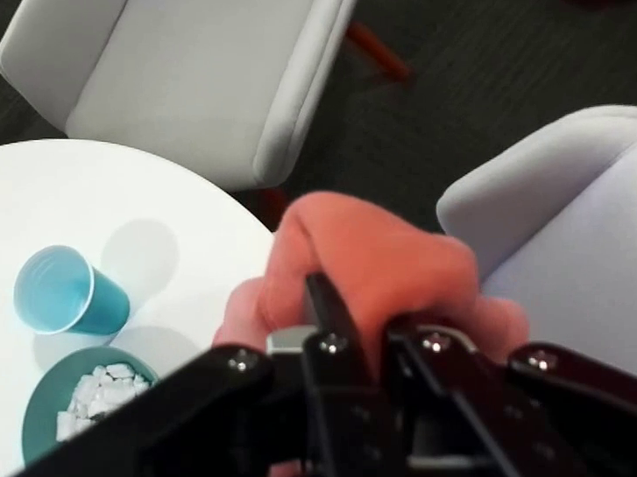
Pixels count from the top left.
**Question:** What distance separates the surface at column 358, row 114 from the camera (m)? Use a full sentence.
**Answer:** Along the camera's viewing axis, the surface at column 358, row 114 is 1.68 m out.

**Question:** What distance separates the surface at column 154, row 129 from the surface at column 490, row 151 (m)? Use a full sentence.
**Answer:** A string stretched from the surface at column 154, row 129 to the surface at column 490, row 151 would measure 0.81 m.

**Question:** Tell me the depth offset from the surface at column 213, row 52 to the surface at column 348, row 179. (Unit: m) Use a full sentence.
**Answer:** How much farther the surface at column 348, row 179 is than the surface at column 213, row 52 from the camera: 0.42 m.

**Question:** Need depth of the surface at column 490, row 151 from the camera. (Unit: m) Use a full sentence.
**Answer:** The surface at column 490, row 151 has a depth from the camera of 1.59 m.

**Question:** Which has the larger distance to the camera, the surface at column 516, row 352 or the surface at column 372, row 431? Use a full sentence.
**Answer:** Between the surface at column 372, row 431 and the surface at column 516, row 352, the one that lies farther from the camera is the surface at column 516, row 352.

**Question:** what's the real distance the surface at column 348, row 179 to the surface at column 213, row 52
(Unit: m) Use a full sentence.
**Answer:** In the real scene, the surface at column 348, row 179 and the surface at column 213, row 52 are separated by 0.54 m, point to point.

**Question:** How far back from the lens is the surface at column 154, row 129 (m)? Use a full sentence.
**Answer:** By my estimate, the surface at column 154, row 129 is 1.19 m from the camera.

